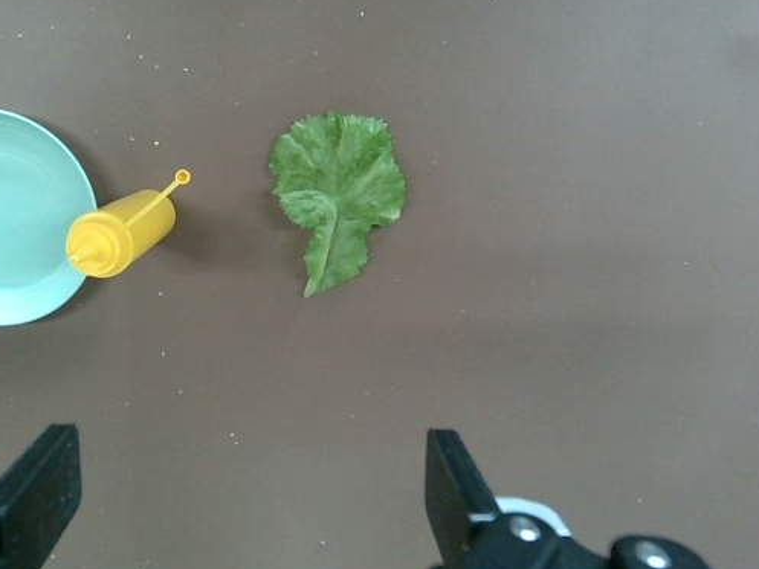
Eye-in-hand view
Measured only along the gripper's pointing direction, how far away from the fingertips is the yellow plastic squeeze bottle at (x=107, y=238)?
Around 238 mm
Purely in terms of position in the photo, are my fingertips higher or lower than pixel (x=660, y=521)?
Higher
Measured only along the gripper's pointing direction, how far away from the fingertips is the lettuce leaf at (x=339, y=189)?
Around 375 mm
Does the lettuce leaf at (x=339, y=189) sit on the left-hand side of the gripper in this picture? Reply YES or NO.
NO
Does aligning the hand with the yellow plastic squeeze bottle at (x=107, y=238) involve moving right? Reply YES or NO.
NO
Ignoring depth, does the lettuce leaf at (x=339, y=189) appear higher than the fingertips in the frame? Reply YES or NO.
YES
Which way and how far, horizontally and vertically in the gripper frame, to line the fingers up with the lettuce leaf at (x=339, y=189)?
Right by 52 mm and up by 50 mm
